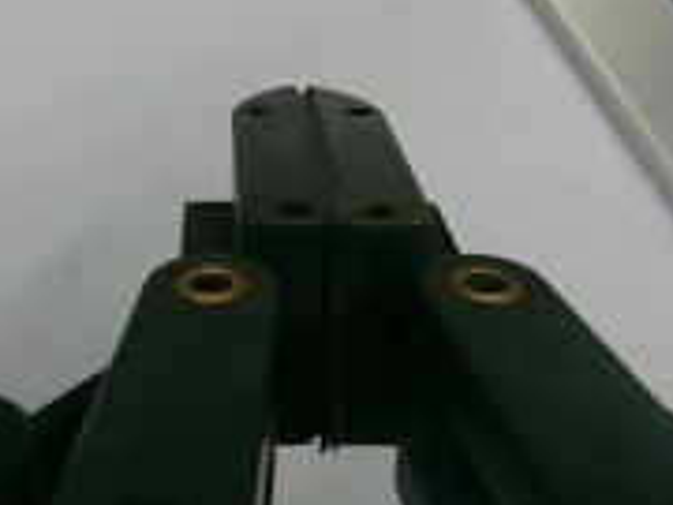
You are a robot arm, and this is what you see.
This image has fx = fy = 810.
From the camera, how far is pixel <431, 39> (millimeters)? 191
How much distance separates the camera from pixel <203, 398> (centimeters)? 6.2
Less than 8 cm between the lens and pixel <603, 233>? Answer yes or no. no
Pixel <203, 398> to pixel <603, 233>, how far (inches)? 5.3
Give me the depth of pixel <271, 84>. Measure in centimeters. 17.8
